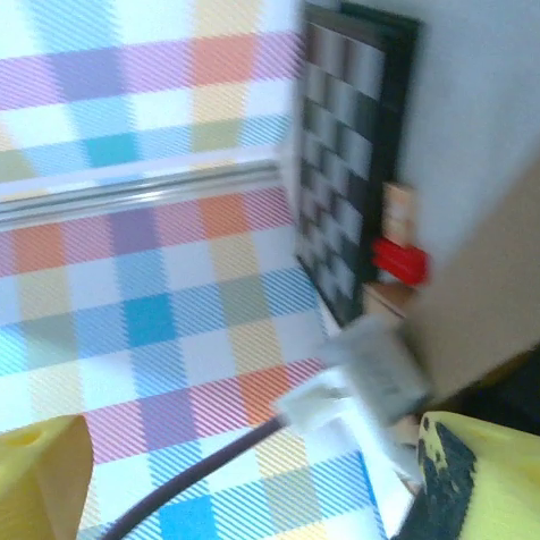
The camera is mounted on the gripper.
[request] Tell me which way, left or right, the TCP should go for the checkerboard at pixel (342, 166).
[reply] Right
[request] In this image, is the small red block less than 8.2 inches from the tips of the fingers? True or false?
[reply] False
[request] How far must the end effector move forward until its tips are level with the checkerboard?
[reply] 16.6 inches
